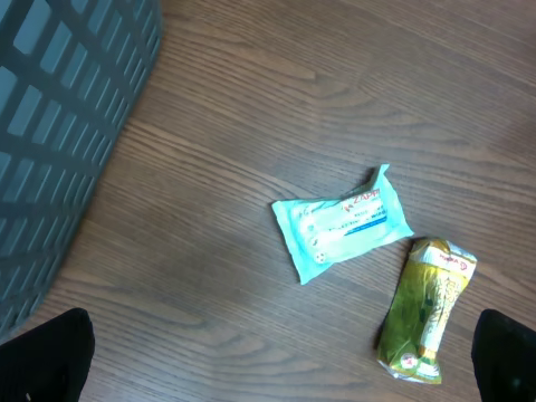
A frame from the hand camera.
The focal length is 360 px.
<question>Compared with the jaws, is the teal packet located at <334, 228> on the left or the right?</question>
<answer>right</answer>
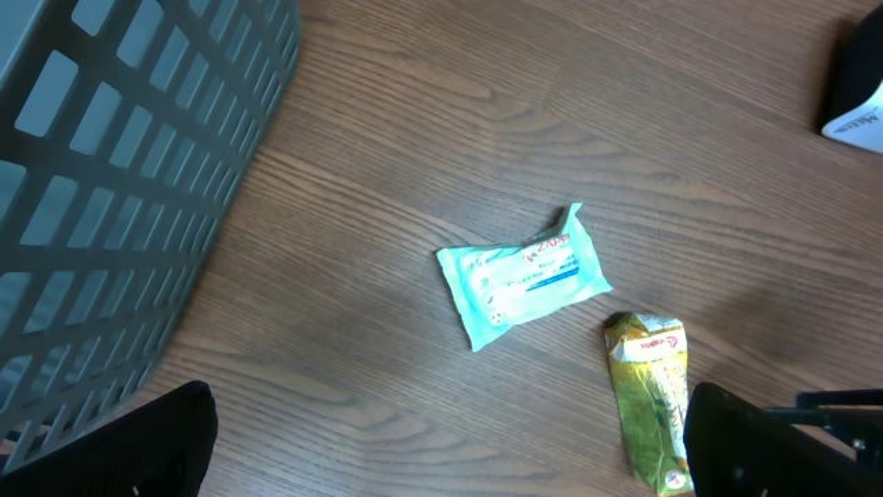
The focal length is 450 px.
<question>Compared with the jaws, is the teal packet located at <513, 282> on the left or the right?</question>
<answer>right</answer>
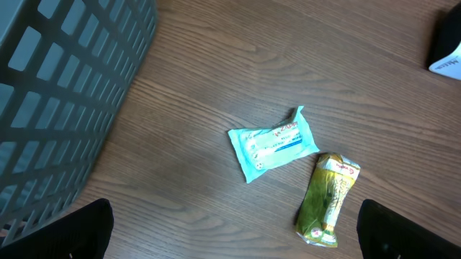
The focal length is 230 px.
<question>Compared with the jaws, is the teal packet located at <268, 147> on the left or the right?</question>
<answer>right</answer>
